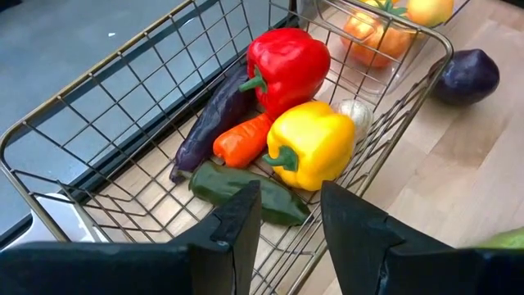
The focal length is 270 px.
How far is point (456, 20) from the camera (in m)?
0.40
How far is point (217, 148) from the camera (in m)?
0.28
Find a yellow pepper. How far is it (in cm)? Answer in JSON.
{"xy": [315, 143], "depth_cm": 22.7}
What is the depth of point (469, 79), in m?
0.29
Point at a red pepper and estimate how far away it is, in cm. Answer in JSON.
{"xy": [286, 65], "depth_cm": 24.5}
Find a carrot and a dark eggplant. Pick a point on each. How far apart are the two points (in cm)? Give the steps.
Carrot: at (241, 141), depth ≈ 27.0 cm
Dark eggplant: at (217, 115), depth ≈ 28.6 cm
Gap across the image ≈ 4.0 cm
Depth gap = 28.6 - 27.0 = 1.6 cm
Total distance = √(gap across the image² + depth gap²) = √(4.0² + 1.6²) = 4.3 cm
